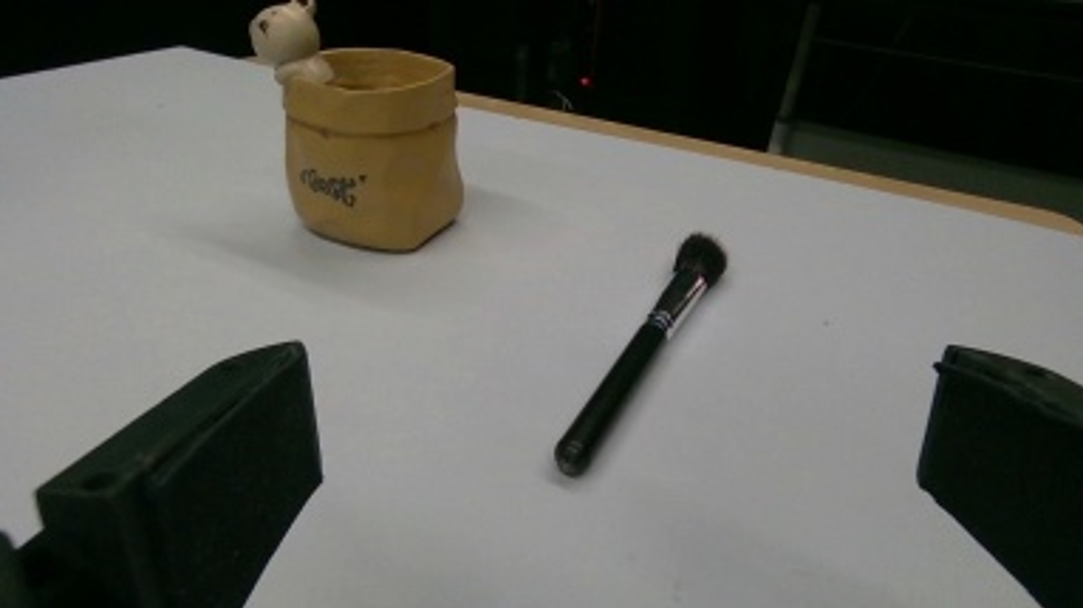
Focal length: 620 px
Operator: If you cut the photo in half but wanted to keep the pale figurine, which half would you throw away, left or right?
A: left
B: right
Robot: B
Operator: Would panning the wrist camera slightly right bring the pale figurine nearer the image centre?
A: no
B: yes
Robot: A
